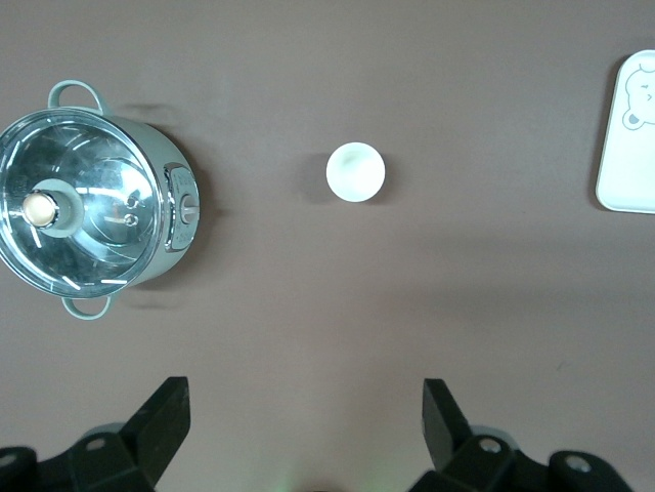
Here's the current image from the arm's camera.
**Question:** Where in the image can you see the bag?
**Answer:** This photo doesn't show any bag.

**Question:** What's the distance from my viewpoint to the point at (388, 140)? Measure in inches.
**Answer:** 23.4in

**Question:** Need depth of the point at (209, 313) from the camera. Measure in inches.
**Answer:** 25.9in

**Question:** Point to the cream bear tray, then give the depth in inches.
**Answer:** (629, 132), 22.3in

